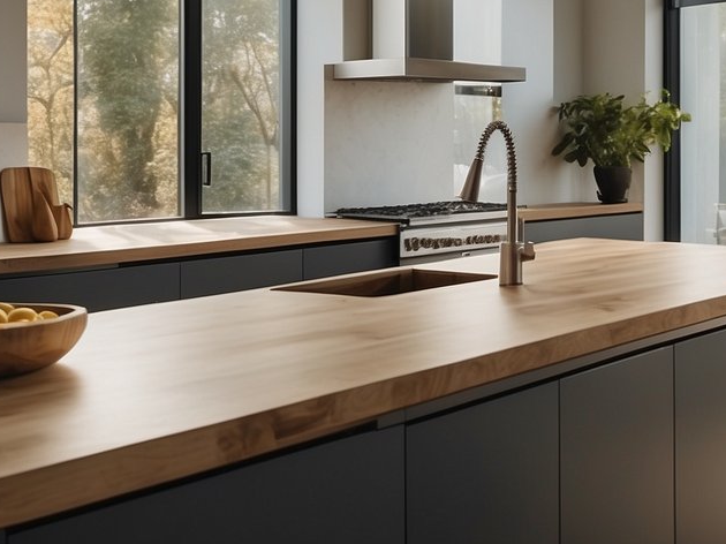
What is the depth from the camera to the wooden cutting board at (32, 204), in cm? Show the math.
Edge pixels: (28, 166), (28, 243)
Physical size across the view ≈ 29.6 cm
Size in the image = 243 - 166 = 77 px
Focal length ≈ 1080 px
Depth = focal length · physical size / size in the image = 1080 · 29.6 / 77 = 415.2 cm
